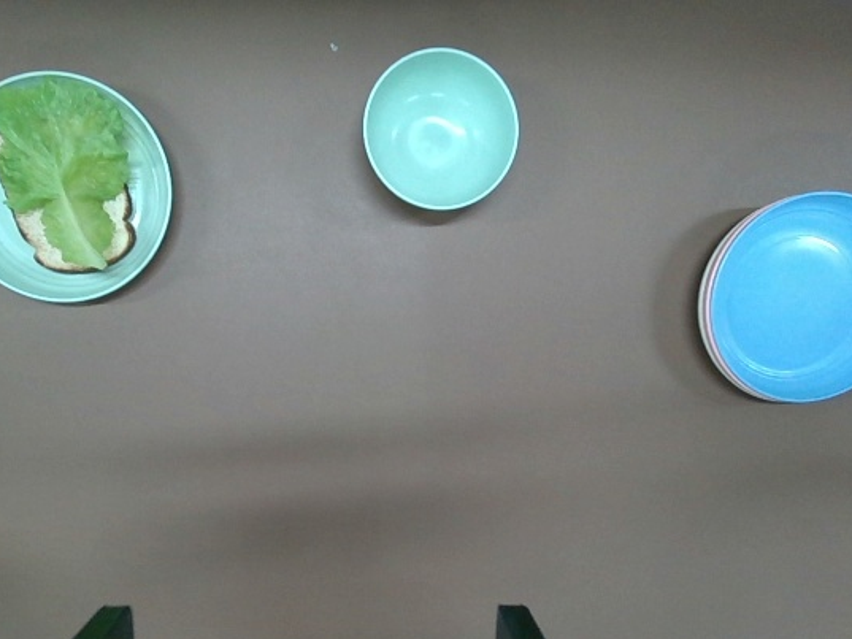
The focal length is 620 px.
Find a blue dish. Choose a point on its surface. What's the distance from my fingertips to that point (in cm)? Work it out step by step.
Where the fingertips would meet: at (317, 619), depth ≈ 16.4 cm
Blue dish: at (795, 295), depth ≈ 60.5 cm
Ahead = object depth − fingertip depth = 60.5 − 16.4 = 44.1 cm
Right of the fingertips ≈ 44.8 cm
Down from the fingertips ≈ -15.3 cm
Straight-line distance = √(ahead² + right² + down²) = √(44.1² + 44.8² + (-15.3)²) = 64.7 cm
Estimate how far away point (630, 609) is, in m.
0.646
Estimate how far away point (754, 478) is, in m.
0.635
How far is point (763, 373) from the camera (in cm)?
61.0
